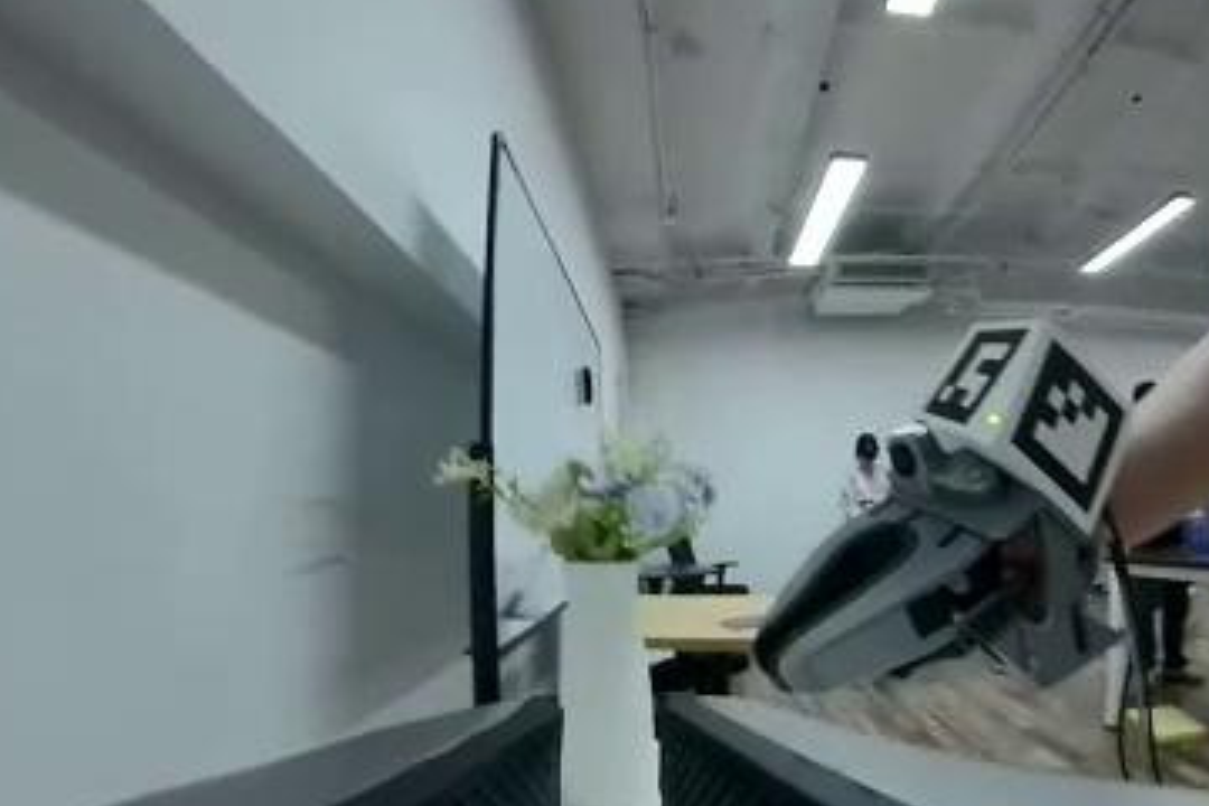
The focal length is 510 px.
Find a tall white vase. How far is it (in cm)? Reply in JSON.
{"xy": [609, 740], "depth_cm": 42.3}
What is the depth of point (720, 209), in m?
3.62
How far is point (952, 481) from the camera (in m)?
0.20
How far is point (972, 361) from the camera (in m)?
0.21
